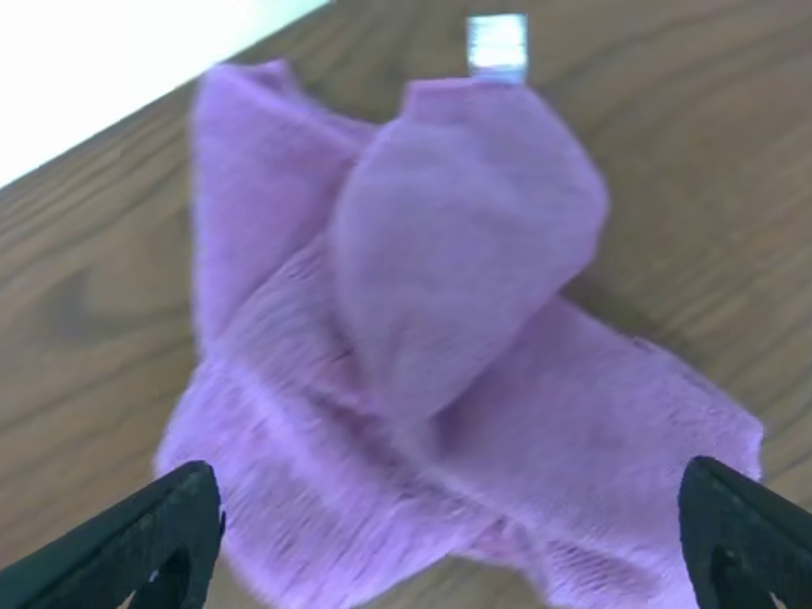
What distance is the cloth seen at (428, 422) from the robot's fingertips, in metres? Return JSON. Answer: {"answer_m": 0.068}
